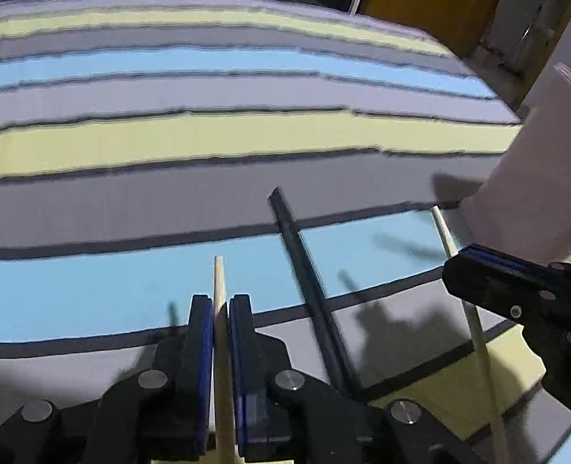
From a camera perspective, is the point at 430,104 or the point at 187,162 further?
the point at 430,104

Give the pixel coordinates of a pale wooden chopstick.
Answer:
(226, 392)

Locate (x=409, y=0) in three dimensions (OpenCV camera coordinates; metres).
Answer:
(0.572, -0.959, 1.315)

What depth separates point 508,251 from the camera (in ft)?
0.768

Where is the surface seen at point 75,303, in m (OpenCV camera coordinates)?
(-0.095, 0.035, 0.151)

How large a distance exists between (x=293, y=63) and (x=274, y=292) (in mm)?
237

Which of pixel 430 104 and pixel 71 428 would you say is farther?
pixel 430 104

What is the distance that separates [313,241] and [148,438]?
0.158 metres

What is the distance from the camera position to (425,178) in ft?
0.927

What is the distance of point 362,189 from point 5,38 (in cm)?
35.5

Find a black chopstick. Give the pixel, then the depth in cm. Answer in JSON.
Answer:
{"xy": [306, 282], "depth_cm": 19.6}

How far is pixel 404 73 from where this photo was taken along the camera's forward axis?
400mm

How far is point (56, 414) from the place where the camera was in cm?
6.0

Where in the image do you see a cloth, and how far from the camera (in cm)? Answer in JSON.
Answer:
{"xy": [105, 148], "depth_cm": 20.8}

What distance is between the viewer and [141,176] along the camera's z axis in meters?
0.204

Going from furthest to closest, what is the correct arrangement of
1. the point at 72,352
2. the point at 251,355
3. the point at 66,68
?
1. the point at 66,68
2. the point at 72,352
3. the point at 251,355

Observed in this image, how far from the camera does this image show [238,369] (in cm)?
8.6

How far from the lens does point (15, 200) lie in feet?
0.550

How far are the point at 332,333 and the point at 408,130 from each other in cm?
21.5

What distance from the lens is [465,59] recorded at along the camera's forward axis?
108.80 inches
